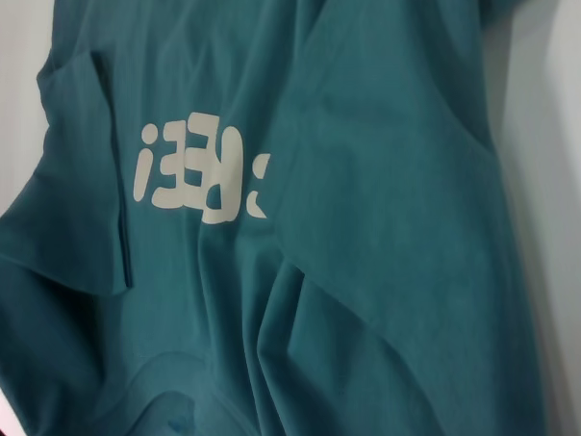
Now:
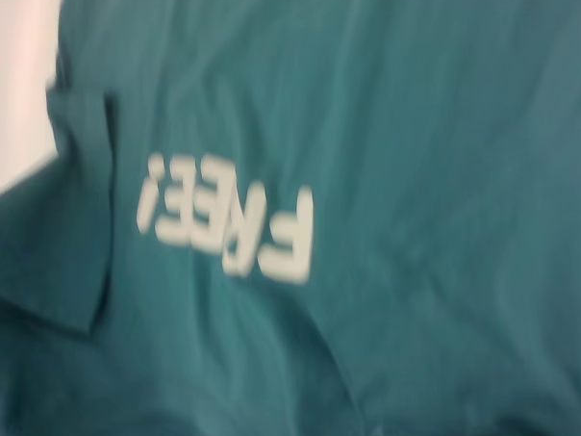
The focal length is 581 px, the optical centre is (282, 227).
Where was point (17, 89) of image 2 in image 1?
[27, 146]
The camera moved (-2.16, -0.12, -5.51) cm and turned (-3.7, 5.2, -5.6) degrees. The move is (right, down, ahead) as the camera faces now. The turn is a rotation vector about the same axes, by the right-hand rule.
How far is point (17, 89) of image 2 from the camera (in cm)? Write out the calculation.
Match in image 1: (27, 146)
Lens distortion: small
With the camera's turn undone = (27, 146) rotated by (3.7, -5.2, 5.6) degrees = (-31, 74)
Shift in x = -31 - 17 = -48 px
Pixels from centre = -31 - 282 = -313 px
Depth = (focal length × move right - pixels from centre × move ahead) / shift = (581 × (-2.16) - (-313) × (-5.51)) / (-48) = (-1254.96 - 1724.63) / (-48) = -2979.59 / (-48) = 62.1 cm
